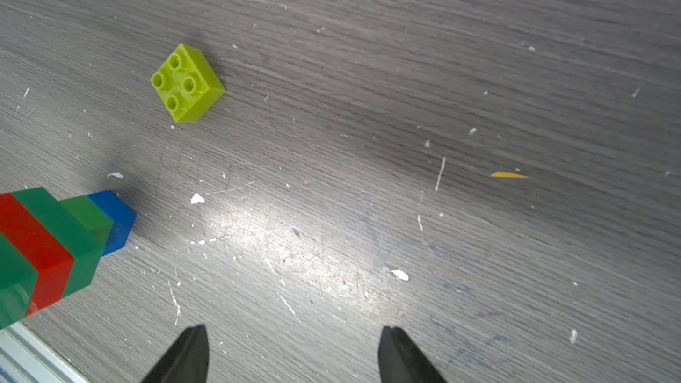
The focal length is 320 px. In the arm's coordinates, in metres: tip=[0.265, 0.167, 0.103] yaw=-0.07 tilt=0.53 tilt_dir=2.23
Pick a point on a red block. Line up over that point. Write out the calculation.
Red block: pixel (27, 249)
Where the gripper would land: (361, 244)
Error right in the image: about -0.166 m
Error up in the image: about -0.001 m
Image right, in the arm's axes = (cos(yaw), sin(yaw)) = (cos(-0.07), sin(-0.07)) = (0.998, -0.070)
Image up, in the arm's axes = (-sin(yaw), cos(yaw)) = (0.070, 0.998)
Move = error right * image right + error up * image up = -0.166 * (0.998, -0.070) + (-0.001) * (0.070, 0.998) = (-0.166, 0.011) m
Target = tip + move = (0.265, 0.167) + (-0.166, 0.011) = (0.099, 0.178) m
Length of the move = sqrt((-0.166)^2 + 0.011^2) = 0.166 m
Lined up to begin with (within 0.02 m)? 0.166 >= 0.02, so no
